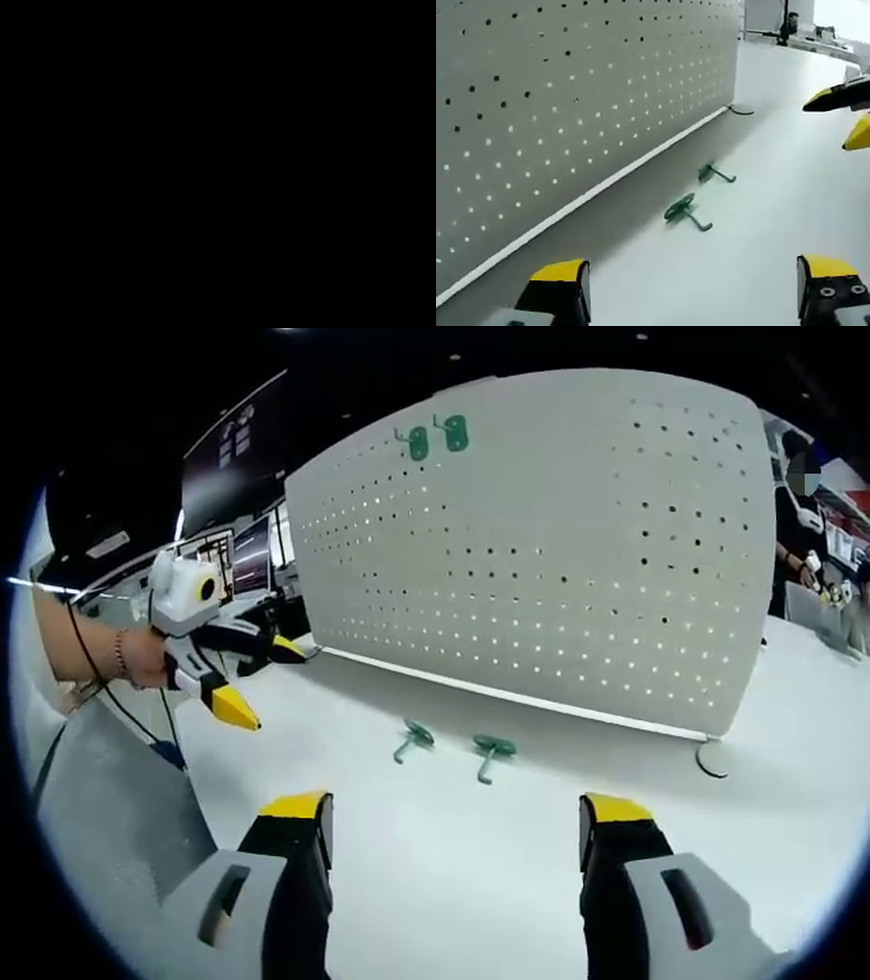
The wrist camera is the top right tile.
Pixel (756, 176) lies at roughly 30 cm from the camera.
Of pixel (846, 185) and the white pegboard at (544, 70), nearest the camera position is the white pegboard at (544, 70).
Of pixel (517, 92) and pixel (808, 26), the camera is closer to pixel (517, 92).
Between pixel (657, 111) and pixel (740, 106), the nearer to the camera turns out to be pixel (657, 111).
